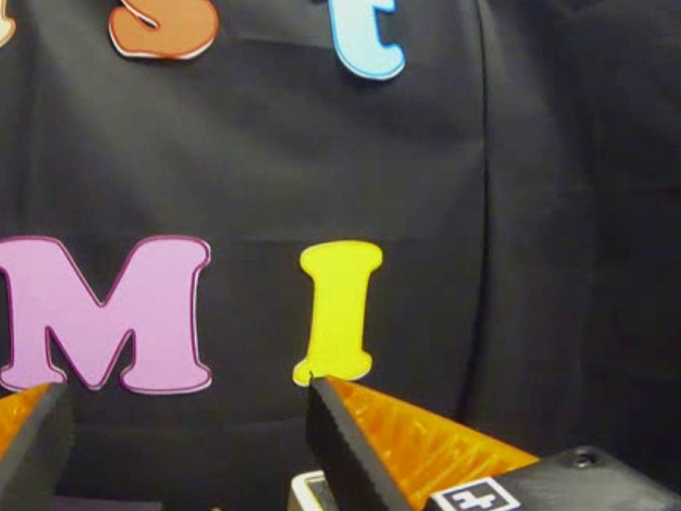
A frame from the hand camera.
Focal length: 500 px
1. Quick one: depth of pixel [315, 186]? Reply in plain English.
Pixel [315, 186] sits about 0.808 m away.
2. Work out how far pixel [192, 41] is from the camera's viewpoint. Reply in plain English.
0.700 m from the camera.
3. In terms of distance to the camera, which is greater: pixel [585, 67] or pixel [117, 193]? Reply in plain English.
Pixel [585, 67], it's more distant.
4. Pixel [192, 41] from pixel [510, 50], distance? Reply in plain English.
approx 0.646 m
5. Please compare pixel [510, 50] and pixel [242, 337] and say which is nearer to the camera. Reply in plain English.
Pixel [242, 337], by the look of it.
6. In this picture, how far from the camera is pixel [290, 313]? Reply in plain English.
Close to 0.803 m.
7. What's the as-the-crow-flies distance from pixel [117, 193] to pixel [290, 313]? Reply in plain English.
I'd say 0.346 m.
